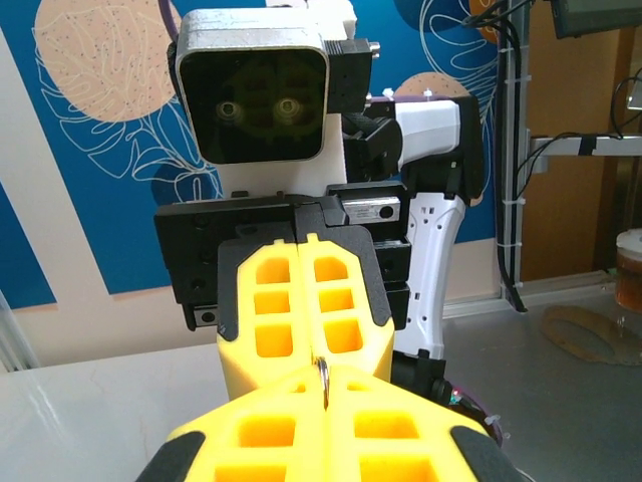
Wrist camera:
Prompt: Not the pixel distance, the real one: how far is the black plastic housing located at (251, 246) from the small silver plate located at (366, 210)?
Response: roughly 5.4 centimeters

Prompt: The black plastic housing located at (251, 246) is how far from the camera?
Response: roughly 13.2 centimeters

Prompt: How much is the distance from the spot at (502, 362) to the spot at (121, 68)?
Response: roughly 77.3 centimeters

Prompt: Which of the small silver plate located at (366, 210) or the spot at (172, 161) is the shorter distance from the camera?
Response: the small silver plate located at (366, 210)

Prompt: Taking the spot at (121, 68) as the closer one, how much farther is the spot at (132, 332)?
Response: roughly 19.1 centimeters

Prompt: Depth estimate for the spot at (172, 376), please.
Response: roughly 72.2 centimeters

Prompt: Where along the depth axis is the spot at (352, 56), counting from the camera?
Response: roughly 11.5 centimeters

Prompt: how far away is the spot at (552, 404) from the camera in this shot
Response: roughly 53.7 centimeters

